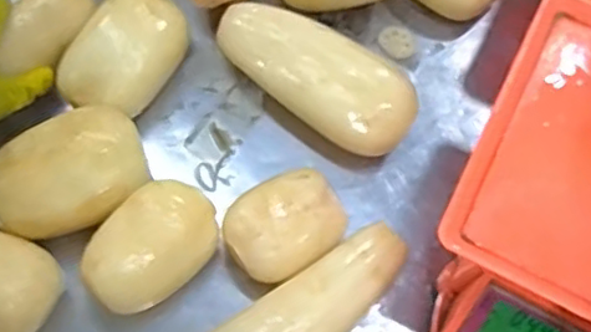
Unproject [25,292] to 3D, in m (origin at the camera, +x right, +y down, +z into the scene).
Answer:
(-0.193, 0.091, 0.517)

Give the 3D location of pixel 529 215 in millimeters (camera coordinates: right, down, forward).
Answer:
(162, 35, 509)

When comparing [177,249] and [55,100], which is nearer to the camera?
[177,249]

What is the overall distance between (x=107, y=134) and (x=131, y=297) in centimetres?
12.5

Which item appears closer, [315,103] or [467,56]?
[315,103]

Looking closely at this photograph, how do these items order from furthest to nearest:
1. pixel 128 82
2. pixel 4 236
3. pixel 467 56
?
pixel 467 56 > pixel 128 82 > pixel 4 236

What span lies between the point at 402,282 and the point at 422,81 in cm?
18.5

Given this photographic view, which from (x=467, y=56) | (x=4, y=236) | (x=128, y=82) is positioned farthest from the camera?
(x=467, y=56)

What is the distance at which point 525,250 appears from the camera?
1.645 ft

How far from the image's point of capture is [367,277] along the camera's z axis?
550 mm

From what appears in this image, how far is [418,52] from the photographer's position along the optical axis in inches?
26.60

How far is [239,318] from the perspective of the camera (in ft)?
1.758

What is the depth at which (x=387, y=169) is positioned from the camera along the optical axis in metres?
0.635

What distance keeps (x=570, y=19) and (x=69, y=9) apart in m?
0.402

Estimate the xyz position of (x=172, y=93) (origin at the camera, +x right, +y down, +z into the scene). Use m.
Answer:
(-0.109, -0.064, 0.646)

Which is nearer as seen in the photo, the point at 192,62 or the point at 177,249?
the point at 177,249

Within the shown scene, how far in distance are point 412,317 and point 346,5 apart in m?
0.278

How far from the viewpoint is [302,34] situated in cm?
59.6

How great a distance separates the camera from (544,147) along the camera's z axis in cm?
52.3

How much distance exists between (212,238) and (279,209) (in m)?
0.056

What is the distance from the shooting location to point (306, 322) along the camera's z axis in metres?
0.525

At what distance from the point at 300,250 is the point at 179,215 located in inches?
3.75

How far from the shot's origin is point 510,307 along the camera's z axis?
0.522m
